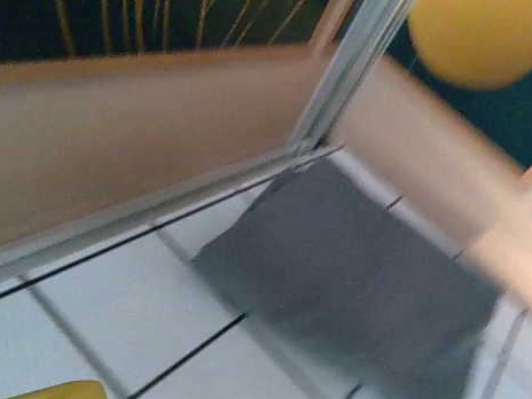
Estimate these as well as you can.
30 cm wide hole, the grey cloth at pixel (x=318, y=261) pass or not Yes.
